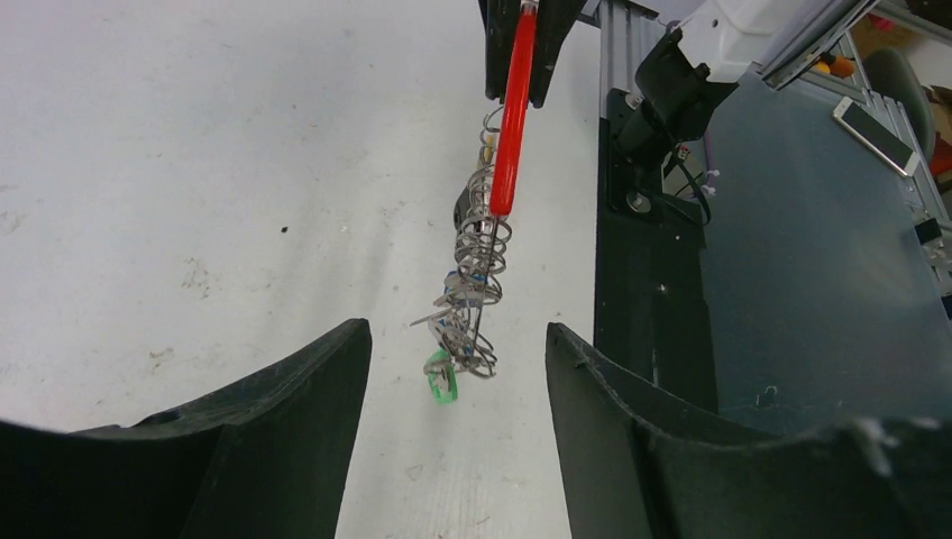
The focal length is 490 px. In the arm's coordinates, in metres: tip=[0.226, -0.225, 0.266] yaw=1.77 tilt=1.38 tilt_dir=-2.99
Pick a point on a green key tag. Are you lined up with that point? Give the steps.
Green key tag: at (445, 390)
Going straight down, the gripper lands at: (374, 450)
Gap right in the picture ≈ 0.052 m
Gap up in the picture ≈ 0.051 m
Picture right, in the arm's axes = (cos(yaw), sin(yaw)) = (cos(1.77), sin(1.77)) = (-0.198, 0.980)
Picture up, in the arm's axes = (-sin(yaw), cos(yaw)) = (-0.980, -0.198)
Move = gap right · picture right + gap up · picture up = 0.052 · (-0.198, 0.980) + 0.051 · (-0.980, -0.198) = (-0.060, 0.041) m
Goal = tip + move = (0.226, -0.225) + (-0.060, 0.041) = (0.166, -0.184) m
Distance to move = √((-0.060)² + 0.041²) = 0.073 m
Lined up (within 0.02 m)? 0.073 ≥ 0.02, so no
